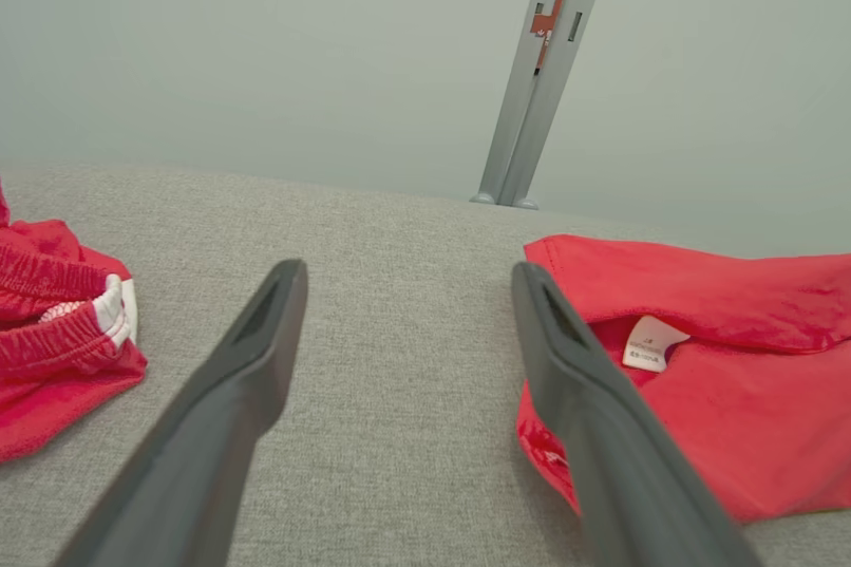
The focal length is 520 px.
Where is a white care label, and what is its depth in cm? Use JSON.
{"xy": [653, 337], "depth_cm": 26.0}
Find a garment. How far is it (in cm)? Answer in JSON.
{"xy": [821, 402], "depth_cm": 23.1}
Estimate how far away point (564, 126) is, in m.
0.708
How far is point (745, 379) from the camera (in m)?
0.240
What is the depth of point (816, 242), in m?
0.808
